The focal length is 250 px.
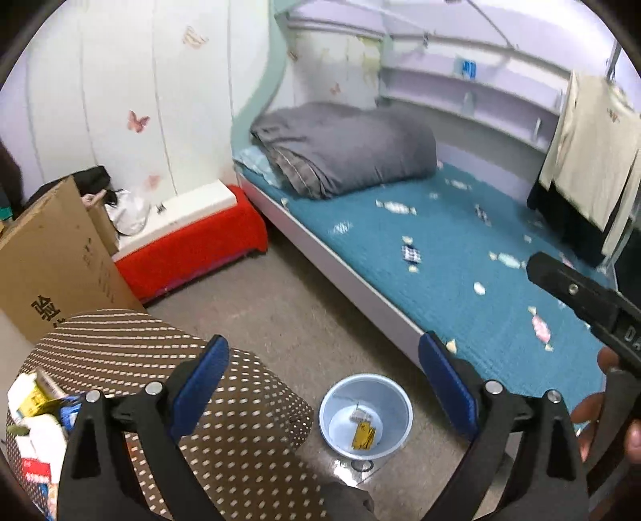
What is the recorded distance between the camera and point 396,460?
2.062 ft

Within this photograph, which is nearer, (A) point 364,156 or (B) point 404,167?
(A) point 364,156

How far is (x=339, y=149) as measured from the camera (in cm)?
90.6

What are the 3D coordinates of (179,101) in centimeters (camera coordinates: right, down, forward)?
(-72.1, -83.6, 87.1)

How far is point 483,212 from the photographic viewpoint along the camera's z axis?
96.7 centimetres

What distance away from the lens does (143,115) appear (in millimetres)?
792

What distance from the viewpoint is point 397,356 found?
3.046 ft

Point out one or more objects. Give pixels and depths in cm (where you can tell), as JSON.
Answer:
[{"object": "cardboard box", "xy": [52, 257]}, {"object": "teal bed cover", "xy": [461, 241], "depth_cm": 80.1}, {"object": "yellow wrapper", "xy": [363, 436], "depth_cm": 67.7}, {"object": "dotted brown cushion", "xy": [224, 421], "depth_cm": 17.0}, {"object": "folded grey quilt", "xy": [345, 148], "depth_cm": 91.4}, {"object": "red-covered bench", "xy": [192, 249], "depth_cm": 106.3}]

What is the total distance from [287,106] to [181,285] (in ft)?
3.94

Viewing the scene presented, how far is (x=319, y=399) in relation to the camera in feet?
2.67

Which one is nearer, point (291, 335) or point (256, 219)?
point (291, 335)

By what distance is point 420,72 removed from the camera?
45.21 inches

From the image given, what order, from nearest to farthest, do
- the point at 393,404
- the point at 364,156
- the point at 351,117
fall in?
the point at 393,404
the point at 364,156
the point at 351,117

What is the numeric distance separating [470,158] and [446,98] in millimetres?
413

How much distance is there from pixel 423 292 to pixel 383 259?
16.1cm

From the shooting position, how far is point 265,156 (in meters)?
1.14

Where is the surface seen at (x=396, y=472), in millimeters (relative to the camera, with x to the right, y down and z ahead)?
(249, 697, 595)

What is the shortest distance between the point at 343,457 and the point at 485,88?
1884 mm
